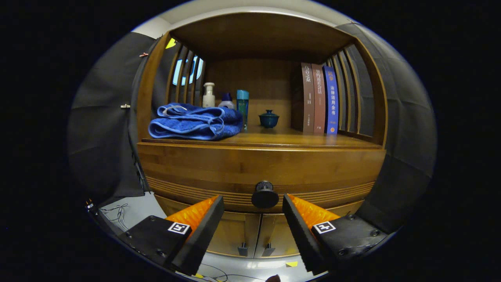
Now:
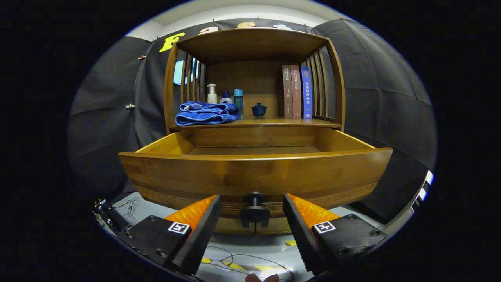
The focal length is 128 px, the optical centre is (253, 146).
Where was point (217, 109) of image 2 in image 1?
[208, 116]
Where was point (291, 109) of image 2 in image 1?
[312, 121]
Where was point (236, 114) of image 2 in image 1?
[238, 125]
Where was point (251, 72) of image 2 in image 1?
[260, 72]
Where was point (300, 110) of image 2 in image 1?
[323, 123]
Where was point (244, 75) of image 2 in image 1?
[251, 75]
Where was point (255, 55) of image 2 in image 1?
[266, 51]
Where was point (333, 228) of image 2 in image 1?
on the gripper
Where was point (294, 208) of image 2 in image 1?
on the gripper
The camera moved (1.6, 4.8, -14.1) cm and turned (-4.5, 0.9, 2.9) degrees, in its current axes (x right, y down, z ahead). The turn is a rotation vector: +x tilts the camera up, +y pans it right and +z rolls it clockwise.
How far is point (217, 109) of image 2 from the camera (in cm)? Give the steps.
Same point in image 1: (208, 116)
Lens distortion: too large to triangulate
Depth by eye ≈ 36.0 cm
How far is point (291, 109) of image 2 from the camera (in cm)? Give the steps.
Same point in image 1: (312, 121)
Lens distortion: too large to triangulate
Depth by eye ≈ 50.1 cm
